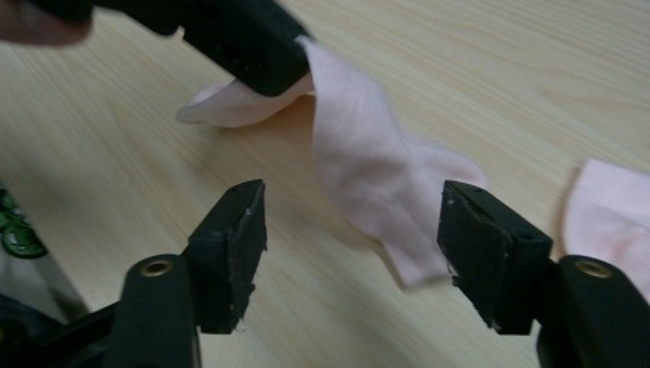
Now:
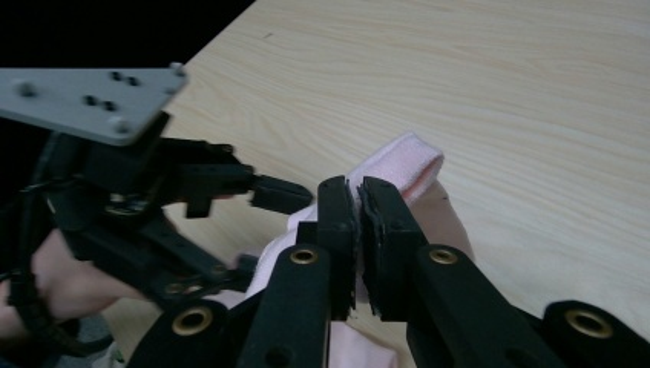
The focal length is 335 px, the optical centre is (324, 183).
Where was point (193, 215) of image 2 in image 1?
moved
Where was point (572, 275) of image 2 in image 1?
out of view
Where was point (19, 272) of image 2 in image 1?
moved
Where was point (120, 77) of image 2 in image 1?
moved
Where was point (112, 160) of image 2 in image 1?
moved
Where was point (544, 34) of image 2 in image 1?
out of view
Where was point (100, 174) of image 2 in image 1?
moved
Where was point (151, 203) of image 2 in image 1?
moved
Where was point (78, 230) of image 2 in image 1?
moved
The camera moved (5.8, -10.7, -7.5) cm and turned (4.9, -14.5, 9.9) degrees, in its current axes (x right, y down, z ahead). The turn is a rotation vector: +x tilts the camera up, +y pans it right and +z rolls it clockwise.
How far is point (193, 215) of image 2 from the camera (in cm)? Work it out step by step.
Match in image 1: it moved, so can't triangulate
Depth ≈ 21.8 cm
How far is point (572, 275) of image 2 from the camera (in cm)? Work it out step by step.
Match in image 1: out of view, so can't triangulate
Depth ≈ 20.6 cm
